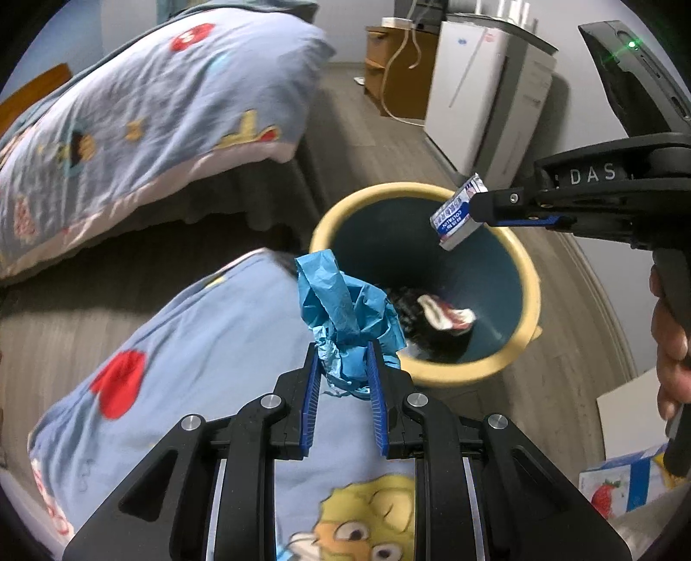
**Find the depth of the spot at (179, 202).**
0.391 meters.

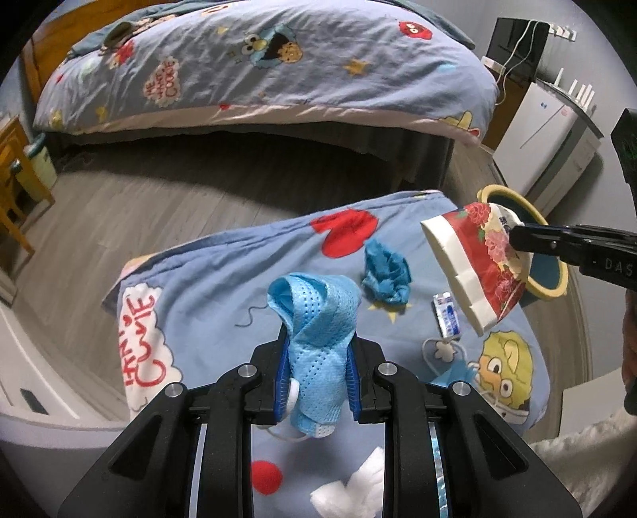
**Find the depth of the spot at (181, 218).**
0.576 meters.

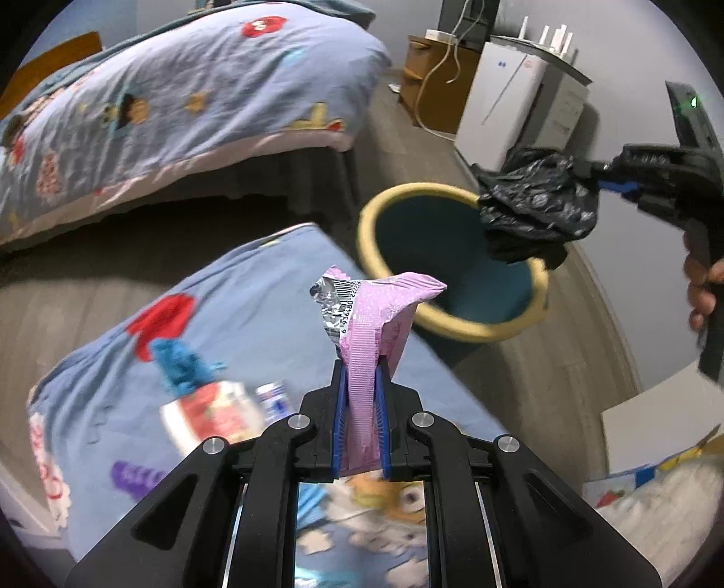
**Find the depth of the spot at (276, 204).**
0.716 meters.

